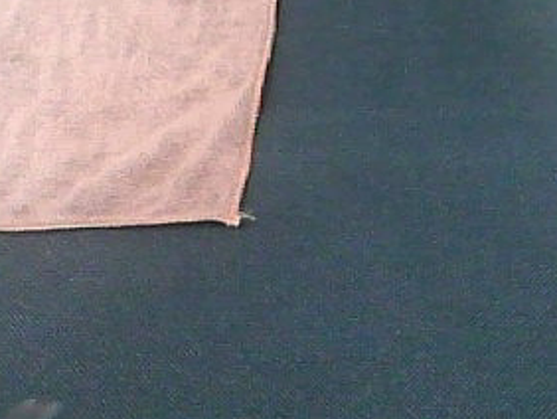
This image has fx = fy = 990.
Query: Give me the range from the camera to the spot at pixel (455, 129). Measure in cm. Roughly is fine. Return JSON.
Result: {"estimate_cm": 46}
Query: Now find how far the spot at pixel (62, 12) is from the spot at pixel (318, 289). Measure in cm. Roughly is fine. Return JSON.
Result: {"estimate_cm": 24}
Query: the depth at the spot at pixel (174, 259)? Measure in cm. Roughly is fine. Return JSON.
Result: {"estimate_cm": 44}
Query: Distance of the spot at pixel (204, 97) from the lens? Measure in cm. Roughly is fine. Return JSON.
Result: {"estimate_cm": 50}
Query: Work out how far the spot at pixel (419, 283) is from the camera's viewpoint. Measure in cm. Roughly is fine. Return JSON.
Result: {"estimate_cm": 41}
